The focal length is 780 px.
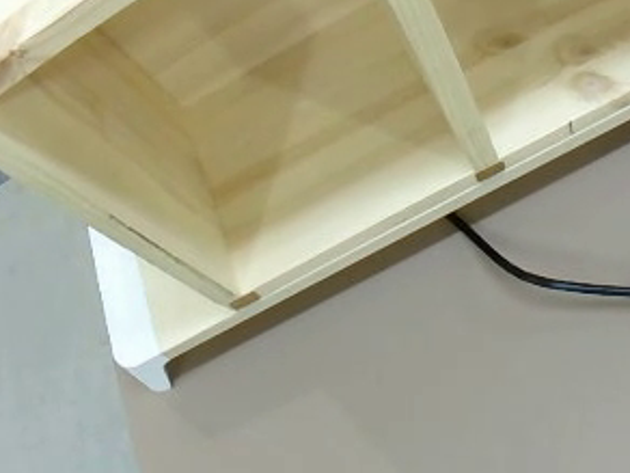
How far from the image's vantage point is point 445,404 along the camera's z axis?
0.52 m

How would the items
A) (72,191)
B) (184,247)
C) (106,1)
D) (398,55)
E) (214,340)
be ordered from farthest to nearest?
1. (214,340)
2. (398,55)
3. (184,247)
4. (72,191)
5. (106,1)

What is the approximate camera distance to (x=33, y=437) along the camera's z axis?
1.75 meters

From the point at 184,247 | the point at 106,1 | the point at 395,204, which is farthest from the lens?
the point at 395,204

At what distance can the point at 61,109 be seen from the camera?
0.41 metres

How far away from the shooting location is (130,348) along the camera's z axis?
1.903 ft

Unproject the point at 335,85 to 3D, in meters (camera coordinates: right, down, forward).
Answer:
(0.015, -0.113, 0.579)

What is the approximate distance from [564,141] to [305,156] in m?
0.18

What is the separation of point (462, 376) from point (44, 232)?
65.59 inches

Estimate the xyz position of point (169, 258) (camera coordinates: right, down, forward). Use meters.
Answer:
(-0.087, 0.012, 0.462)

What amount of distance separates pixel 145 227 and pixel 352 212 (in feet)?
0.49

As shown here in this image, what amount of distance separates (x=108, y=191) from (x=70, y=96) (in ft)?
0.21

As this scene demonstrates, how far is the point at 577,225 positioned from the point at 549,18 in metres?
0.15

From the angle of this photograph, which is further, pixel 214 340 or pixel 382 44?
pixel 214 340

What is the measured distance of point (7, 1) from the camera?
1.044ft

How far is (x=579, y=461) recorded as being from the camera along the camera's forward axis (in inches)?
18.51

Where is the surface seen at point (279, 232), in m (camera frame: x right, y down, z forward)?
(-0.025, -0.003, 0.546)

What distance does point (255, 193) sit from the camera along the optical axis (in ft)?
1.86

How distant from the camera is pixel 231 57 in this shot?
59.7 cm

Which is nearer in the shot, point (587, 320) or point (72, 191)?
point (72, 191)

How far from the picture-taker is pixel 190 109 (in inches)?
24.41

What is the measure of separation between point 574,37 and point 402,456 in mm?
314

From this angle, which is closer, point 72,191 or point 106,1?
point 106,1
